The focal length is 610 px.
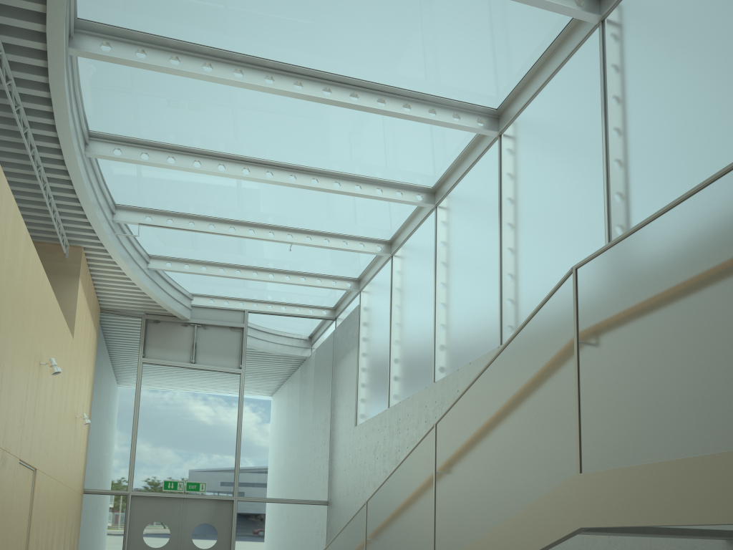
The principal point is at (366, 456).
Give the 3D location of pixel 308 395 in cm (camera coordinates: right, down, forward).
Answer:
(-123, -131, 1297)

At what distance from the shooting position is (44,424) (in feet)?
23.3

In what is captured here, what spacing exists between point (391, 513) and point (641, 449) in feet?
9.09

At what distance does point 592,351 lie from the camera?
109 inches

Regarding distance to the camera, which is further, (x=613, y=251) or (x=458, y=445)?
(x=458, y=445)

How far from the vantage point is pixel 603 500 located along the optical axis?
260 cm

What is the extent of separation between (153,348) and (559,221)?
877cm

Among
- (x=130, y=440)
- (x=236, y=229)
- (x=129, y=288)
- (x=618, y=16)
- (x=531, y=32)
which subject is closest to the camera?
(x=618, y=16)

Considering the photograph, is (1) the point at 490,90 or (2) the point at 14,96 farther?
(1) the point at 490,90

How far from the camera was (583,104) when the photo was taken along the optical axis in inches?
218

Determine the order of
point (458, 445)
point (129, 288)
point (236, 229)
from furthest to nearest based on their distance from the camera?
point (129, 288) > point (236, 229) > point (458, 445)

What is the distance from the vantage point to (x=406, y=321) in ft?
30.7

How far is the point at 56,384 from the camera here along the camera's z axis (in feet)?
25.4

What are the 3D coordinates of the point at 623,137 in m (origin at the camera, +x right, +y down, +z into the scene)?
(2.11, -2.62, 5.00)

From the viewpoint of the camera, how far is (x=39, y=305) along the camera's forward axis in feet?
21.0

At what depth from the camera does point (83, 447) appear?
1077cm

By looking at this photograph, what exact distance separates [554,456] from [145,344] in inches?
422

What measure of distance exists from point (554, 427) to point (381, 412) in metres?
7.20

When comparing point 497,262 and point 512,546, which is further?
point 497,262

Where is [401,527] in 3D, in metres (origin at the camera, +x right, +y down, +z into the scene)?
(0.27, 0.55, 4.78)

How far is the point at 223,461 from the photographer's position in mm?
12214

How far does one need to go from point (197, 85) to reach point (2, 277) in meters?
3.04

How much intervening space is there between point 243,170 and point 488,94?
10.6 feet
